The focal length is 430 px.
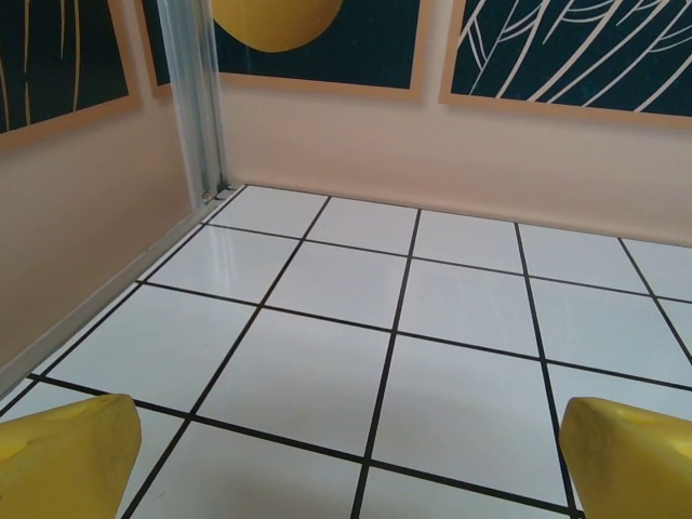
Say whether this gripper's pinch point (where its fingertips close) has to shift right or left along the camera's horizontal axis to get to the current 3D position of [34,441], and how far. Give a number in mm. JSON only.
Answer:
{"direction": "left", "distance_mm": 53}

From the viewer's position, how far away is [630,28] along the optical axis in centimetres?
37.4

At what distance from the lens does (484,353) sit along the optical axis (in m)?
0.286

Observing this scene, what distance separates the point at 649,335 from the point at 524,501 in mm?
179

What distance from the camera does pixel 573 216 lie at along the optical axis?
473mm

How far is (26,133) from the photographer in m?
0.309

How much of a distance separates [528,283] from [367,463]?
0.704 feet

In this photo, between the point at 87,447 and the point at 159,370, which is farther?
the point at 159,370

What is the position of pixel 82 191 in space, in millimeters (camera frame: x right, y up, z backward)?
(-222, 59, -360)

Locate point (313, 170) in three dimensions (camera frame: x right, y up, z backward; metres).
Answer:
(-0.038, 0.112, -0.523)

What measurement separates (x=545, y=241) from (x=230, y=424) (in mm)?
334

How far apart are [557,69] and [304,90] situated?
0.257 m

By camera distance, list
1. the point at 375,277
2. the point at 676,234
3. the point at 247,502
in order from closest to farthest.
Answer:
the point at 247,502, the point at 375,277, the point at 676,234

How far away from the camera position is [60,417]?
79 millimetres

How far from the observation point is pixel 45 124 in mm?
323

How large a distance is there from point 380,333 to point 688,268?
0.301m

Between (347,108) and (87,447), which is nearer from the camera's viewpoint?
(87,447)

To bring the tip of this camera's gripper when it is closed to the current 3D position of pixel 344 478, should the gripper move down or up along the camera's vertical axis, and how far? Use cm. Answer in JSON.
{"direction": "down", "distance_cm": 7.3}

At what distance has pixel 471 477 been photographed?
0.697 feet

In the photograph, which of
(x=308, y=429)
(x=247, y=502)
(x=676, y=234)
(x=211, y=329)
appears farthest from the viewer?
(x=676, y=234)

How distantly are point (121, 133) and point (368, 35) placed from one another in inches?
10.20

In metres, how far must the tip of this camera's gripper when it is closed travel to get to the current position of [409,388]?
0.174

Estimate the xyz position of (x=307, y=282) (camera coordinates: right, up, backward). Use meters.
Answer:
(-0.029, -0.017, -0.345)

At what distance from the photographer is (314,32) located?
1.441 ft

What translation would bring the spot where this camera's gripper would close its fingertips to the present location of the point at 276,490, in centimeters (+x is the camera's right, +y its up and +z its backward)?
(-3.4, -7.5, -11.0)

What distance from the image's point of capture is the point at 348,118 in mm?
478
